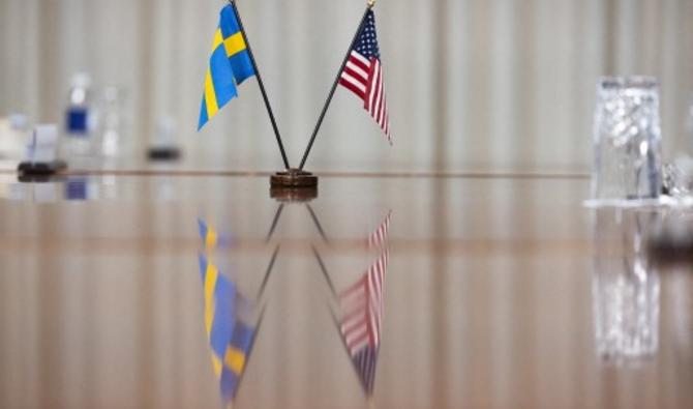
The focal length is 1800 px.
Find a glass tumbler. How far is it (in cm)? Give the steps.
Pixel: (627, 140)
Edges: (625, 199), (629, 77)
Span in the image = sqrt((629 - 625)^2 + (199 - 77)^2) = 122 px
Physical span ≈ 12.6 cm
Depth = focal length * physical span / span in the image = 1800 * 12.6 / 122 = 185.9 cm
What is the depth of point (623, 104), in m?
1.88
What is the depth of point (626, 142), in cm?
186.3
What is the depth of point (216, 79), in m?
2.31
